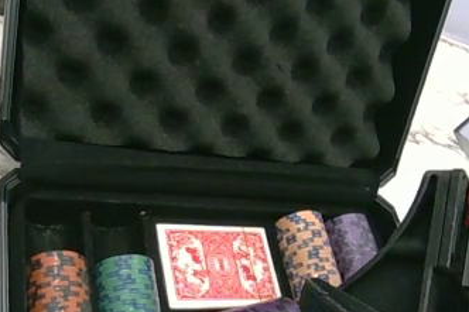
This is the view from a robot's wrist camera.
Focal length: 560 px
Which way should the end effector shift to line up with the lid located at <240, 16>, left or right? Right.
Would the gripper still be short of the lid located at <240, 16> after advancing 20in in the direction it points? No.
